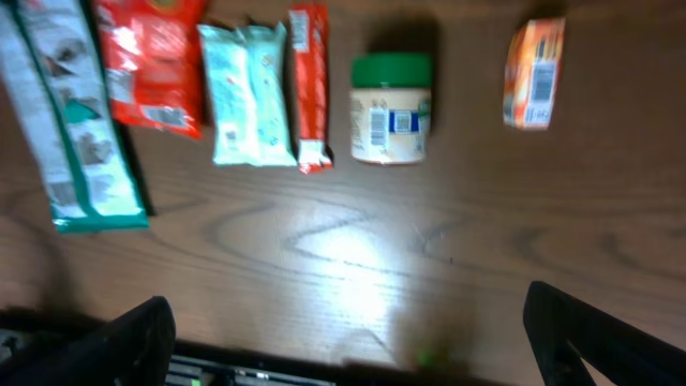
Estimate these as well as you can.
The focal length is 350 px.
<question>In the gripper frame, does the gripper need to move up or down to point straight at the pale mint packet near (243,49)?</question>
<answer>It's up in the gripper's frame.</answer>
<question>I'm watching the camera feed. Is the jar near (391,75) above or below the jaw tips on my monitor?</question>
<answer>In the photo, the jar near (391,75) is above the jaw tips.</answer>
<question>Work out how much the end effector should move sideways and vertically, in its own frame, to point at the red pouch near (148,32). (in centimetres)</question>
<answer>Move 18.0 centimetres to the left and 7.3 centimetres up.</answer>
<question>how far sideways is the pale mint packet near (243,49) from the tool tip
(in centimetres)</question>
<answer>About 8.9 centimetres to the left.</answer>
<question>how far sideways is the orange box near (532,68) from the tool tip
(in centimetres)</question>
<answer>About 13.7 centimetres to the right.</answer>
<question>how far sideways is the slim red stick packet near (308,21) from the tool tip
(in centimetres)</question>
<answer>About 3.0 centimetres to the left.</answer>
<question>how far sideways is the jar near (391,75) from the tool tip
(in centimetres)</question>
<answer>About 3.7 centimetres to the right.</answer>
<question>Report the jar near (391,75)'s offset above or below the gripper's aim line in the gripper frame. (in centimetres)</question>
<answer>The up/down move of the end effector in its own frame that lines it up with the jar near (391,75) is 4.3 centimetres up.</answer>
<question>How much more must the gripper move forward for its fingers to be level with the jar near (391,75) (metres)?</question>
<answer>Estimated 0.197 metres.</answer>
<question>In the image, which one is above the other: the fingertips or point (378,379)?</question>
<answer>The fingertips appear above point (378,379) in the image.</answer>
